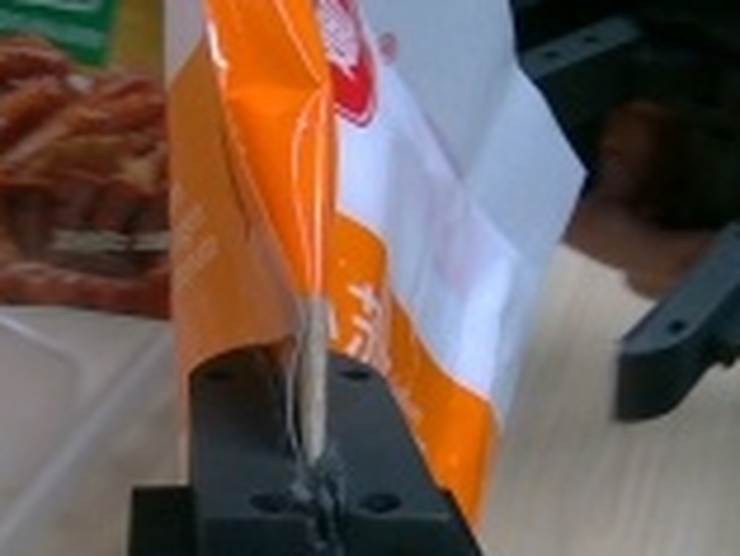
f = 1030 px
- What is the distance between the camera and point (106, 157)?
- 0.295 m
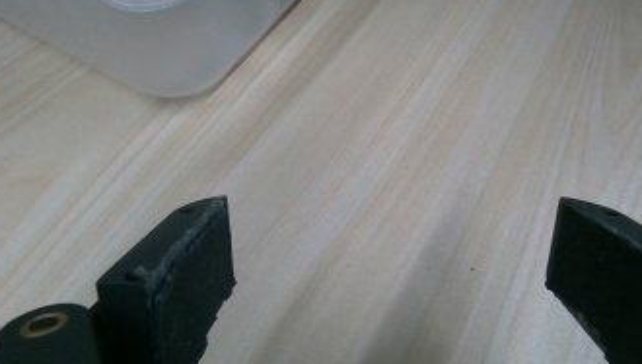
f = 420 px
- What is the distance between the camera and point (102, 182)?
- 0.153 m
